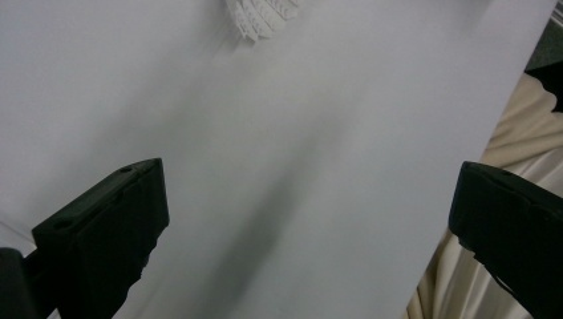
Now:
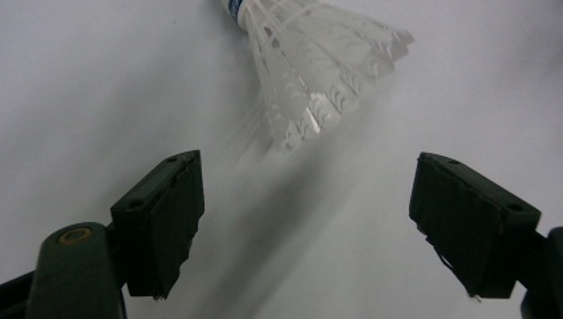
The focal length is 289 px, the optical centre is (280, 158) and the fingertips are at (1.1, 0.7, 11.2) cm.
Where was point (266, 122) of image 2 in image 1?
[233, 29]
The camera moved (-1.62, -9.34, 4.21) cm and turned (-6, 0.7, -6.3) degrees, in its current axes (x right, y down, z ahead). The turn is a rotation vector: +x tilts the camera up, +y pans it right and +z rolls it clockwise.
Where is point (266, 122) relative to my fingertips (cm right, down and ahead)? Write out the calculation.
Same point in image 1: (233, 29)
Lens distortion: small
Without the rotation = (233, 29) rotated by (6, -0.7, 6.3) degrees = (244, -14)
Shift in y = -14 − 122 = -136 px
Pixels from centre = -14 − 158 = -172 px
Depth = (focal length × move down − pixels from centre × move ahead) ÷ shift = (289 × (-9.34) − (-172) × 4.21) ÷ (-136) = (-2699.26 − (-724.12)) ÷ (-136) = -1975.14 ÷ (-136) = 14.5 cm
Right of the camera = (x − centre x) × depth ÷ focal length = (266 − 280) × 14.5 ÷ 289 = -0.7 cm
Down from the camera = (y − centre y) × depth ÷ focal length = (122 − 158) × 14.5 ÷ 289 = -1.8 cm
From the fingertips = (right, down, depth) − fingertips = (-0.7, -1.8, 14.5) − (1.1, 0.7, 11.2) = (-1.8, -2.5, 3.3) cm
If I closed now, would that point be between the fingertips? no
